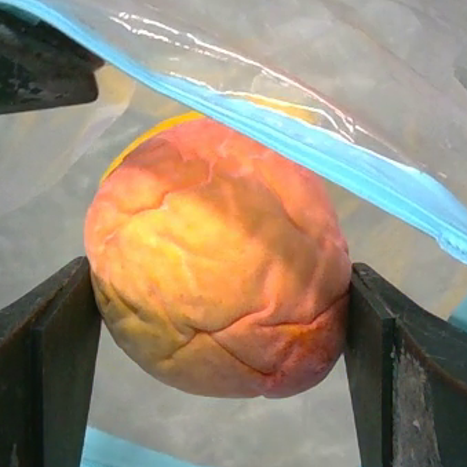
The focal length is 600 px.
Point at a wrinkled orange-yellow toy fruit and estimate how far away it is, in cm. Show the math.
Pixel: (214, 241)
Endpoints: (88, 258), (349, 258)
Apparent span = 349 − 88 = 261 px
Actual span ≈ 5.6 cm
Depth = focal length × actual span ÷ apparent span = 600 × 5.6 ÷ 261 = 12.9 cm
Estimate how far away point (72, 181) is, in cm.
40.5
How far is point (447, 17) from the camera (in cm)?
37.0
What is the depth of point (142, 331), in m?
0.124
